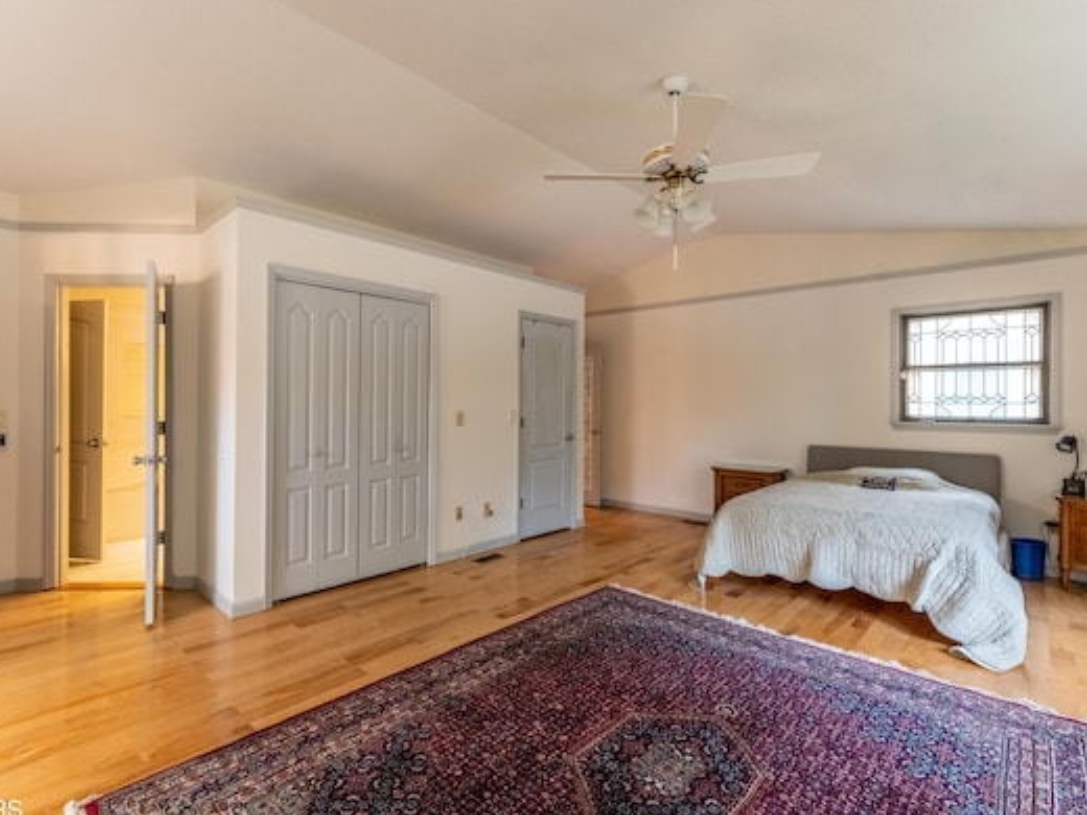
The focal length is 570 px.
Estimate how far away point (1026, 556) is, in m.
4.395
